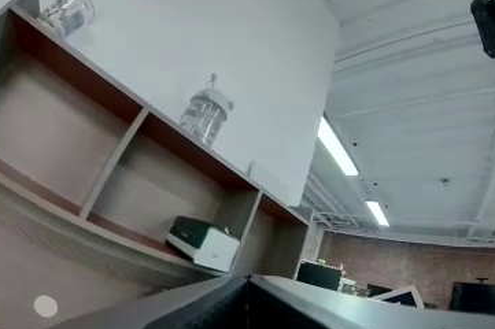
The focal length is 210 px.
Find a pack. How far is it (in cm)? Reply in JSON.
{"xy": [207, 237], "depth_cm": 36.4}
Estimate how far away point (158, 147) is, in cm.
46.2
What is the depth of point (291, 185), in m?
0.798
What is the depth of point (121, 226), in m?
0.397
